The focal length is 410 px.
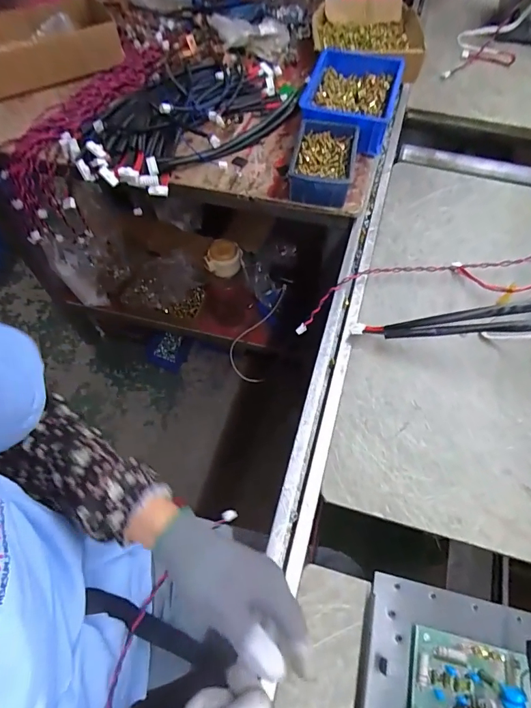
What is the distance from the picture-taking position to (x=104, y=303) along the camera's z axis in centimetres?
113.5

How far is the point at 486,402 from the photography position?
0.516 m

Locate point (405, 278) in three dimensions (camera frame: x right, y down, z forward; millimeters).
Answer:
(205, -111, 602)

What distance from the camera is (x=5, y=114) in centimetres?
74.6

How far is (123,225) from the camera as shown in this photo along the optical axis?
1087mm

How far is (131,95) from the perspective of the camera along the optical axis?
773mm

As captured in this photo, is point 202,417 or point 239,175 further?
point 202,417

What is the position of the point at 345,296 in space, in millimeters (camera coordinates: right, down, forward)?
(114, -83, 586)

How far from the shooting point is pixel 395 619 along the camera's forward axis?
39.1cm

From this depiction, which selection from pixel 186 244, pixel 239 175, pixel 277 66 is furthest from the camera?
pixel 186 244

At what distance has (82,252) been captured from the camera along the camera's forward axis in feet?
3.790

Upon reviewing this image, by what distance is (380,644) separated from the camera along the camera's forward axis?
382 mm

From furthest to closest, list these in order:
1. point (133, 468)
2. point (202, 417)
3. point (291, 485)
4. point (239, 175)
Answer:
point (202, 417) > point (239, 175) > point (291, 485) > point (133, 468)

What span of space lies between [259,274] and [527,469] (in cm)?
78.8

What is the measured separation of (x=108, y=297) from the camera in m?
1.123

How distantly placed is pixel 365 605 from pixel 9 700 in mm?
306

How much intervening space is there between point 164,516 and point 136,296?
853 mm

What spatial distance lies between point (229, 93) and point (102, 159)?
289 mm

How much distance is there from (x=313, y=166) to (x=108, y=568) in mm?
614

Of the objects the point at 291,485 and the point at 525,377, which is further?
the point at 525,377

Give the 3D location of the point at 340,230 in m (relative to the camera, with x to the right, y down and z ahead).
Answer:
(0.127, -0.208, 0.688)

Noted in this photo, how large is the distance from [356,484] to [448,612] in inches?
5.58

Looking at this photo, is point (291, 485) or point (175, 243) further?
point (175, 243)
